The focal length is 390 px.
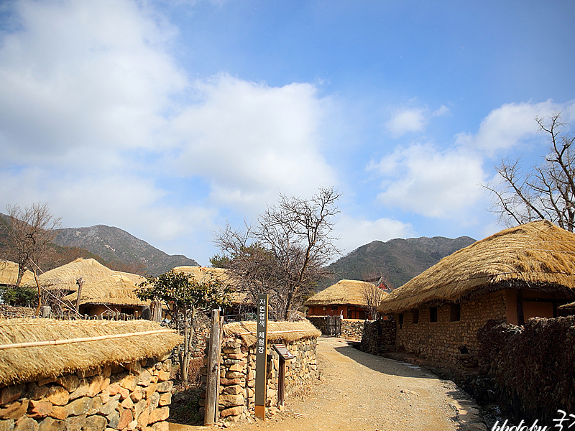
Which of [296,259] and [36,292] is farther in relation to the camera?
[36,292]

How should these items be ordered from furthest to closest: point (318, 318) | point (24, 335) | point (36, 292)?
point (318, 318) > point (36, 292) > point (24, 335)

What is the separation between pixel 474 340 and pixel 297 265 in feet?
21.0

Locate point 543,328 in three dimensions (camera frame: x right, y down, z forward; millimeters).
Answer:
(4925, 2182, 7510)

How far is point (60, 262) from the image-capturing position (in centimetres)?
4203

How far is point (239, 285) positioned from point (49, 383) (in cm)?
1159

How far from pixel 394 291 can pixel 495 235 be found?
5.66m

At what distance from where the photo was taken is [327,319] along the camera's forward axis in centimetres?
2684

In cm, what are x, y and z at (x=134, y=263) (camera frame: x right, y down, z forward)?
(-2649, 832, 6831)

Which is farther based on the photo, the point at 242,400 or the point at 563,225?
the point at 563,225

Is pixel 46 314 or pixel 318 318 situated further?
pixel 318 318

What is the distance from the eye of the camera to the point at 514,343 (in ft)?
29.1

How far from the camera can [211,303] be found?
34.0 ft

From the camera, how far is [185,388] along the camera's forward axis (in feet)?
29.3

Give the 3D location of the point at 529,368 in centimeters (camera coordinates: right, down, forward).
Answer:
(483, 307, 780)

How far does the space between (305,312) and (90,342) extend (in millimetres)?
33352

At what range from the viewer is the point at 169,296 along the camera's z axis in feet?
32.2

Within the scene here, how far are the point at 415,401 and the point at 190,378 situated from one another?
5566mm

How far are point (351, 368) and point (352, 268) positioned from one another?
55.8 meters

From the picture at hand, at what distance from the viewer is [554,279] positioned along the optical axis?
11.5m

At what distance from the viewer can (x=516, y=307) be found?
39.1 feet

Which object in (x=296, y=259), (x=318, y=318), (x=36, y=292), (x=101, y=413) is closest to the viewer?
(x=101, y=413)

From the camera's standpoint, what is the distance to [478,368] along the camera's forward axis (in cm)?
1186
